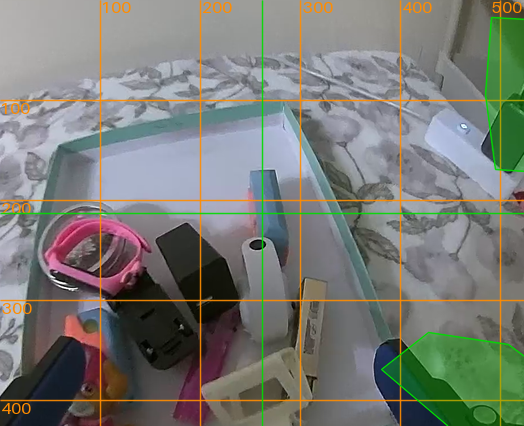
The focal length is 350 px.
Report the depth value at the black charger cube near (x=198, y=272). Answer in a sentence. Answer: The black charger cube near (x=198, y=272) sits about 189 mm away.
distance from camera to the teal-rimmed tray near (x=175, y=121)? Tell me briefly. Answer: 321 mm.
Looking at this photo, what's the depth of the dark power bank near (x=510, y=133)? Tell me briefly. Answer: 259 mm, roughly.
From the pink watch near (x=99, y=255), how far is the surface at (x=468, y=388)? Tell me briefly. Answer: Roughly 276 mm in a straight line.
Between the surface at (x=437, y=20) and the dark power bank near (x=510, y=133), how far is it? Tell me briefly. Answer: Best guess: 316 mm.
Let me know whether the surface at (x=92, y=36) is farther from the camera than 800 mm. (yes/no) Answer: No.
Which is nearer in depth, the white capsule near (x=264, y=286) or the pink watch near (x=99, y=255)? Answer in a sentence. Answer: That's the white capsule.
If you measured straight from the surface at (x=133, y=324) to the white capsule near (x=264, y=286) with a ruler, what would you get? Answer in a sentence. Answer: That's roughly 85 mm.
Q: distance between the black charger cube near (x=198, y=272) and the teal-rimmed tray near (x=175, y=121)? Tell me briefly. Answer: About 185 mm.
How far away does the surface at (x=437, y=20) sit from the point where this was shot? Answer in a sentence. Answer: That's 457 mm.
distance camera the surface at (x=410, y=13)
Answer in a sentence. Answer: I'd estimate 450 mm.
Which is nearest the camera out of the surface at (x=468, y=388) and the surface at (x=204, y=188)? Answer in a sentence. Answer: I'd say the surface at (x=468, y=388).
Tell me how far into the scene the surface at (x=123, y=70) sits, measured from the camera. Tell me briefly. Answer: About 458 mm.
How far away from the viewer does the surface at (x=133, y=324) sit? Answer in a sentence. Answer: It's 195 mm away.
